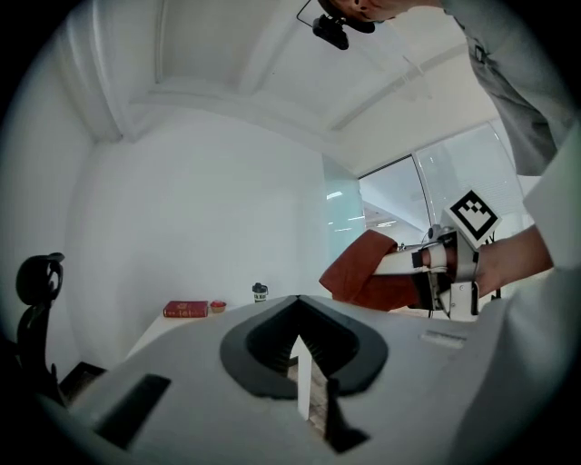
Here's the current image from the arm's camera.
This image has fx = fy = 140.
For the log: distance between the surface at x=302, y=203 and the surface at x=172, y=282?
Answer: Taking depth into account, the surface at x=302, y=203 and the surface at x=172, y=282 are 133 centimeters apart.
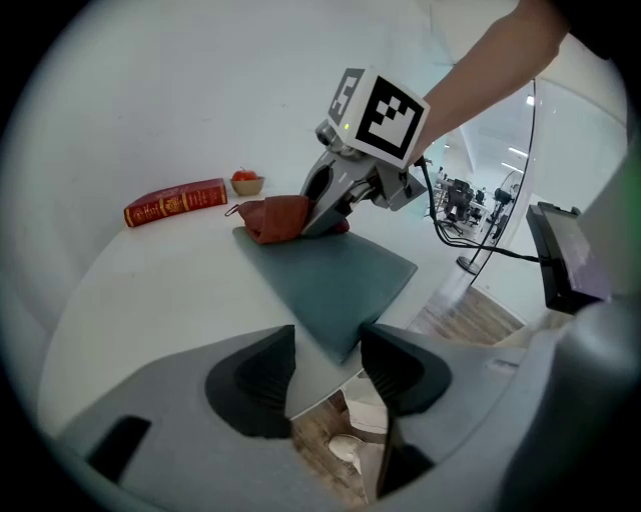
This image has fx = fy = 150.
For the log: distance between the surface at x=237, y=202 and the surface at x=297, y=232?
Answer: Taking depth into account, the surface at x=237, y=202 and the surface at x=297, y=232 are 30 centimeters apart.
